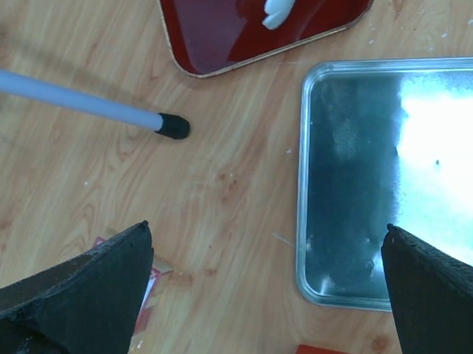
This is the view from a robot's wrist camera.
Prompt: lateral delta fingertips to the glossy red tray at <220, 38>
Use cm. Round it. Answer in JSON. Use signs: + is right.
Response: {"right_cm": -4}

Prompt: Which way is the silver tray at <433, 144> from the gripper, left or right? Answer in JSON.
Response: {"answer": "right"}

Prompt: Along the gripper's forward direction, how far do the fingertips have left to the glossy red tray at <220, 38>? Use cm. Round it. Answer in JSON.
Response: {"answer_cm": 23}

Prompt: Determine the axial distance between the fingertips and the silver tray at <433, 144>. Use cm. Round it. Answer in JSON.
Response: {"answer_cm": 13}

